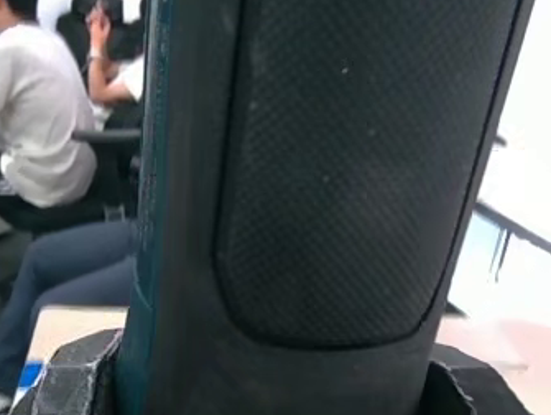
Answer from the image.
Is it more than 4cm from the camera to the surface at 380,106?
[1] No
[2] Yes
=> 2
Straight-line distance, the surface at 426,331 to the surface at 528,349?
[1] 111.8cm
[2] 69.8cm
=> 2
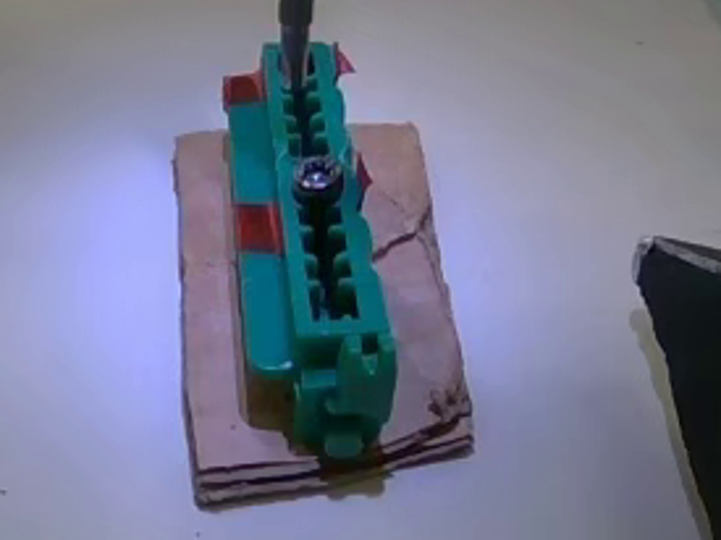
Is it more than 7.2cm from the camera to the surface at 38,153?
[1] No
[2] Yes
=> 2
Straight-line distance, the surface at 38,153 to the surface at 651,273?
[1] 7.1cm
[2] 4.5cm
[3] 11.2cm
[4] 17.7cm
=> 1
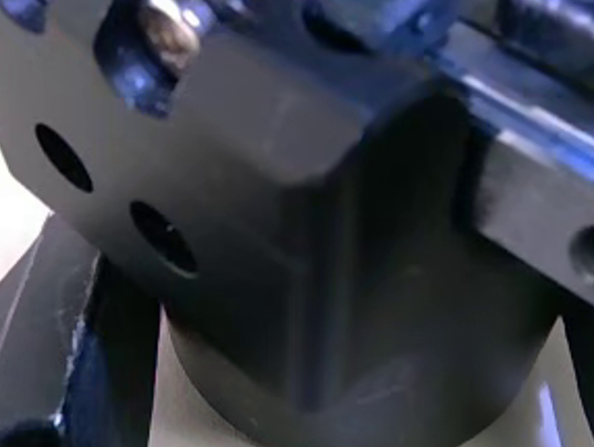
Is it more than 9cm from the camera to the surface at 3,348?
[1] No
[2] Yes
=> 1
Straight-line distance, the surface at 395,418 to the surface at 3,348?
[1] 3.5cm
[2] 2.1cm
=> 1
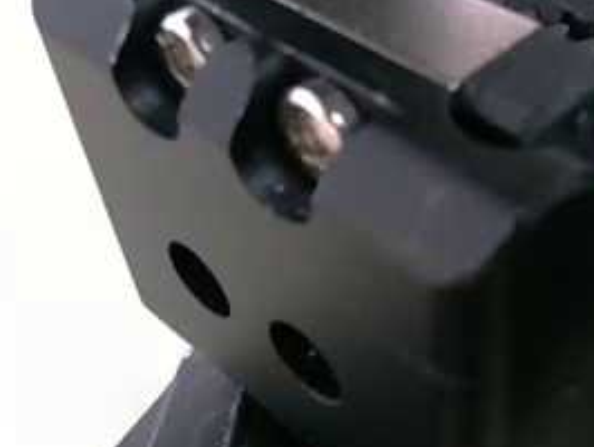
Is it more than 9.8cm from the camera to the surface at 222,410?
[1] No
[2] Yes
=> 1
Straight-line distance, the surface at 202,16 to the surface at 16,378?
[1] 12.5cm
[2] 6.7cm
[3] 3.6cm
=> 2
